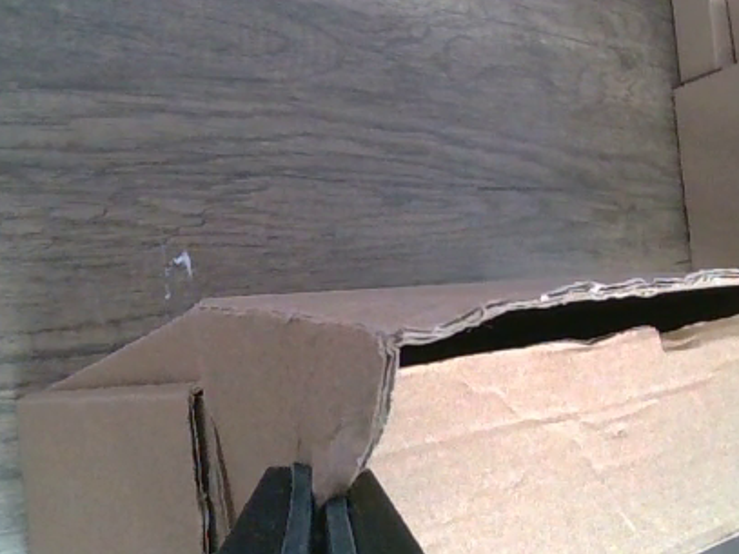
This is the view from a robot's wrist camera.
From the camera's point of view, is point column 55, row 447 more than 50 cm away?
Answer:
no
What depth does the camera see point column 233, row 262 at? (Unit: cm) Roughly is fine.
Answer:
about 33 cm
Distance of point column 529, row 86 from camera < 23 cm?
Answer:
no
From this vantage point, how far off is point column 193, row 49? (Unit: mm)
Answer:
about 331 mm
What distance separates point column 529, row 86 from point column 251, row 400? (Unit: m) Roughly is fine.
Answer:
about 0.39 m
